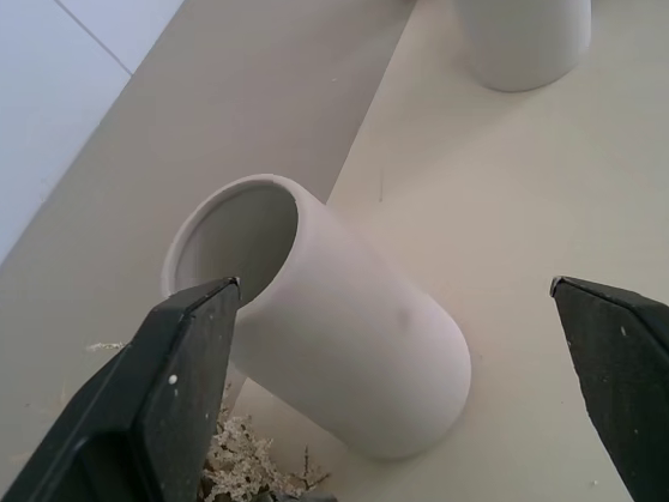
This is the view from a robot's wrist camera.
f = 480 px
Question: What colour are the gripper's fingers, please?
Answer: Black

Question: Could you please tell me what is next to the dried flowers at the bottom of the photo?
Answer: A pale cylindrical vase is lying next to the dried flowers.

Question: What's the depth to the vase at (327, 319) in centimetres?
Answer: Approximately 15.9 cm.

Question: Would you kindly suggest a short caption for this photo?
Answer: Gripper reaching towards a tipped-over vase

